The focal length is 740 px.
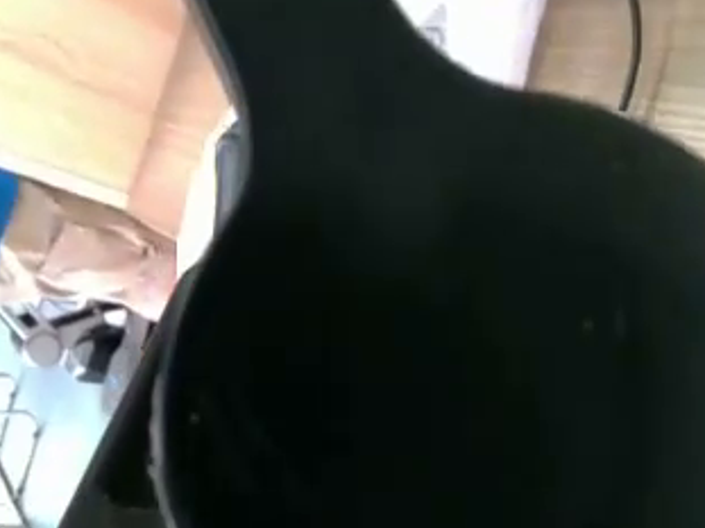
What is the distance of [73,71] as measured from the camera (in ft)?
3.10

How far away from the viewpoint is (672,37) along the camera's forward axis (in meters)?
0.47

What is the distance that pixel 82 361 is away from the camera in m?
2.00

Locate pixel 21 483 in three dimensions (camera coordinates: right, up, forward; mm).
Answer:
(-1262, -837, 2673)

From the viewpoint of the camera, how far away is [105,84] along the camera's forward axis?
96.9cm

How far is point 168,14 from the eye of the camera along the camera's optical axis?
0.98 meters

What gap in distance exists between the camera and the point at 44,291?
4.044 ft

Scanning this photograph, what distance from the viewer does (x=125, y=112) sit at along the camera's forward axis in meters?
0.99

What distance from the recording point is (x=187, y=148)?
91.3 centimetres

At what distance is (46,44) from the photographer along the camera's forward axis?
0.92 meters

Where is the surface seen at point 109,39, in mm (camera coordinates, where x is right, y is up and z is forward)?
(-315, 290, 957)

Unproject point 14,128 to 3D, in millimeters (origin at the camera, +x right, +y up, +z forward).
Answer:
(-430, 173, 922)

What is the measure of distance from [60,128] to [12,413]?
7.248 ft
